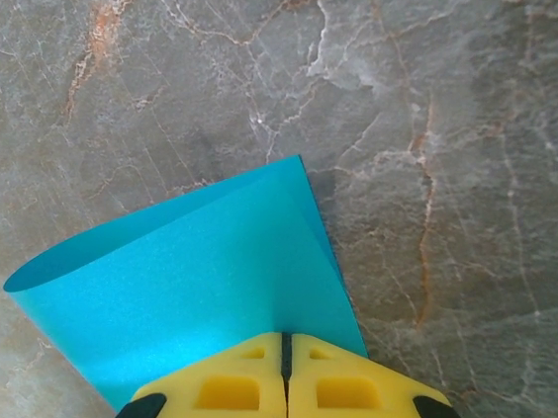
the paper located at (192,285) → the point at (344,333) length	37 millimetres.
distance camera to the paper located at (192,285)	91 millimetres.
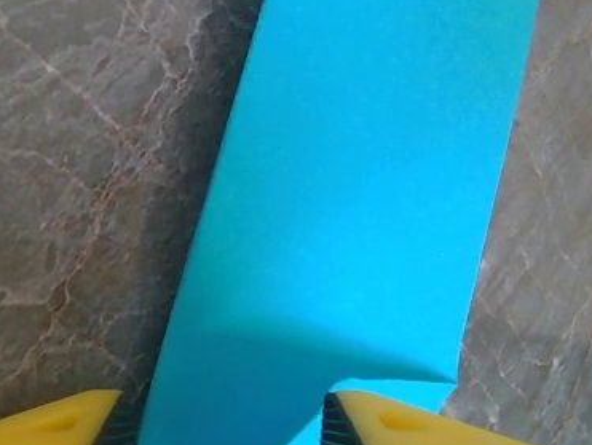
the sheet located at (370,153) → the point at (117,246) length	53 millimetres.
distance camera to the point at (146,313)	99 millimetres.
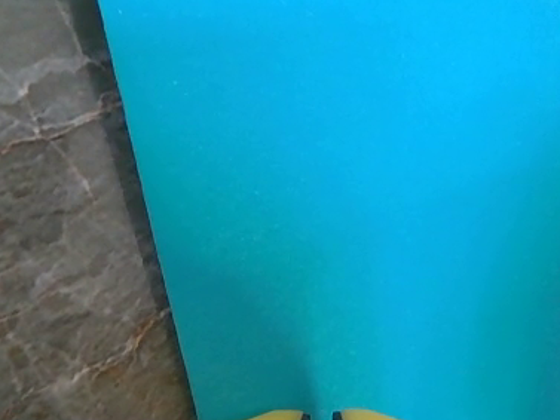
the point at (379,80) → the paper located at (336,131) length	12 millimetres.
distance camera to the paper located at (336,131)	94 millimetres.
